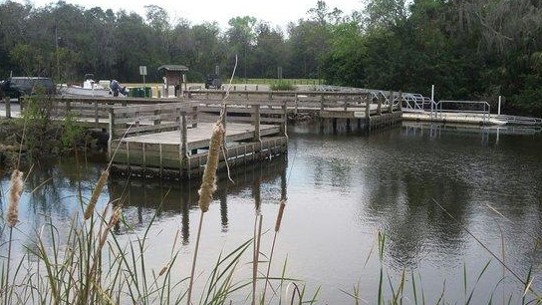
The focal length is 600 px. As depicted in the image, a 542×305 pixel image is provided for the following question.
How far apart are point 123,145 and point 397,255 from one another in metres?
7.08

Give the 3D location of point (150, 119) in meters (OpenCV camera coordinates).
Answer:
(-2.81, -0.78, 13.94)

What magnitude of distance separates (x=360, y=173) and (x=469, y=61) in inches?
998

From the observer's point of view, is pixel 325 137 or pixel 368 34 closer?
pixel 325 137

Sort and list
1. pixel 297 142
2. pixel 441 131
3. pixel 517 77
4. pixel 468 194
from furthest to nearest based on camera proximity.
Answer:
pixel 517 77 → pixel 441 131 → pixel 297 142 → pixel 468 194

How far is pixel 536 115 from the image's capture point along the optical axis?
3362 centimetres

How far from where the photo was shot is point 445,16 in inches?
1484

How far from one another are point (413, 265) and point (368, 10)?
116 ft

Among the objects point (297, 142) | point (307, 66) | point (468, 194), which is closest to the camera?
point (468, 194)

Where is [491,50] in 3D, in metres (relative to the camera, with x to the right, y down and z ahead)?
(13.24, -6.13, 36.00)

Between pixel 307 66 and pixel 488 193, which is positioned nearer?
pixel 488 193

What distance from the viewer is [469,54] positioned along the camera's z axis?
3696cm

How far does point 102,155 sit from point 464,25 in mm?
27759

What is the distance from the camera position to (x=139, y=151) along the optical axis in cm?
1291

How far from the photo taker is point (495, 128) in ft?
82.2

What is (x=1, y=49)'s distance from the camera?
41.8 metres

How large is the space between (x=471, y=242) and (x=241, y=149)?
696 centimetres

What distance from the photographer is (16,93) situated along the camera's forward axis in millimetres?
26314

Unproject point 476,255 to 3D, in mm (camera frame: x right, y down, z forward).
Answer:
(2785, 1396, 8140)

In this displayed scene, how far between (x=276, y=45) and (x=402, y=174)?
52.8 meters

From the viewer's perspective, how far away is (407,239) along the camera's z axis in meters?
8.88

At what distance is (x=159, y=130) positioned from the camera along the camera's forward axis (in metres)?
15.6

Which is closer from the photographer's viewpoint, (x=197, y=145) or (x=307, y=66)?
(x=197, y=145)
